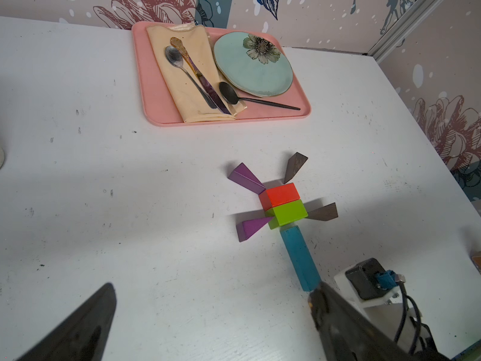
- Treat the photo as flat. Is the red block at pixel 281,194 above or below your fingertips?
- Above.
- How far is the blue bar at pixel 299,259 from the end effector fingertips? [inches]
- About 10.9in.
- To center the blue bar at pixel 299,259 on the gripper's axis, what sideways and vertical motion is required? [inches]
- Right: 5.4in, then down: 6.6in.
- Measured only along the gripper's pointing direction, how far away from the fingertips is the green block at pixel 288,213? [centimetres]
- About 21.1cm.
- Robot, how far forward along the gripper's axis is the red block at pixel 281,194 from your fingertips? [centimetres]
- About 23.3cm.
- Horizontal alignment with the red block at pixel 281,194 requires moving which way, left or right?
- Right.
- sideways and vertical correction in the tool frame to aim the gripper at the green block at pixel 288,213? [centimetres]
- Right: 12.4cm, then down: 11.4cm.
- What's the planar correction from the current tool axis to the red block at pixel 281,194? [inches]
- Right: 4.6in, then down: 3.7in.
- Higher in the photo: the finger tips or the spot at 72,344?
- The finger tips.
